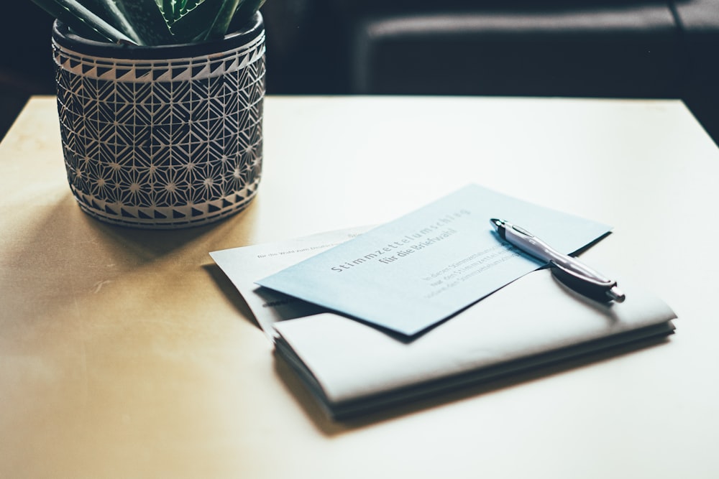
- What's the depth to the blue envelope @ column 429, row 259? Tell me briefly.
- Its depth is about 726 millimeters.
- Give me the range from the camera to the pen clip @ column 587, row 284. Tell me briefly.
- The depth is 680 millimeters.
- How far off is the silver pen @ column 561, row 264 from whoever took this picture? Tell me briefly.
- 705 millimeters or so.
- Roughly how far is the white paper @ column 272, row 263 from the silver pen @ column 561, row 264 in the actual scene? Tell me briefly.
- About 191 millimeters apart.
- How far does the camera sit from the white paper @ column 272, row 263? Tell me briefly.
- Roughly 728 millimeters.
